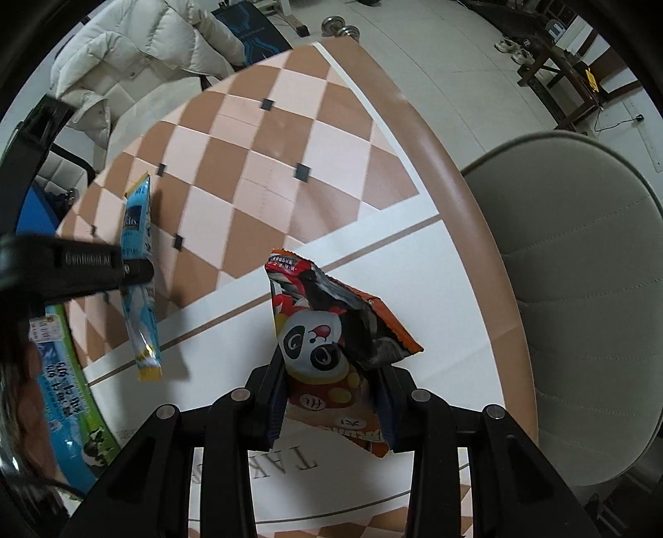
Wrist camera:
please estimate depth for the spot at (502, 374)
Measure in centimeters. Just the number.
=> 16.9
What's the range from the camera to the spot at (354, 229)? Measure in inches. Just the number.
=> 7.0
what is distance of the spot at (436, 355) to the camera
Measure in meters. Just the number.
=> 0.173
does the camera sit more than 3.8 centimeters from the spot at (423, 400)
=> yes
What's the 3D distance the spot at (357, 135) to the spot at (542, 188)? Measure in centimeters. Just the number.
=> 14.8
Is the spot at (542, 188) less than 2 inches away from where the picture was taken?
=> no
